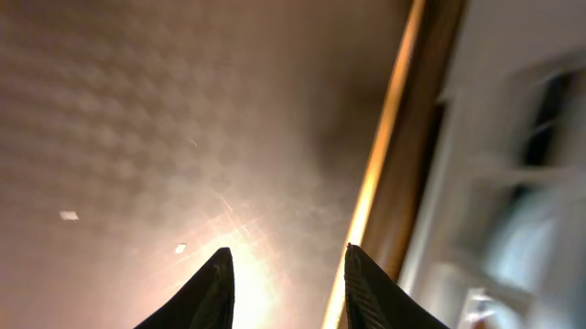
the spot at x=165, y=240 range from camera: 193 mm
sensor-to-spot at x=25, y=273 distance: 201 mm
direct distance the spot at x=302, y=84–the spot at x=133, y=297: 178 mm
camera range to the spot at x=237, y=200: 188 mm
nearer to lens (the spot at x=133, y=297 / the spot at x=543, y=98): the spot at x=543, y=98
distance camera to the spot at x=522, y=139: 171 mm
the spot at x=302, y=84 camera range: 181 mm
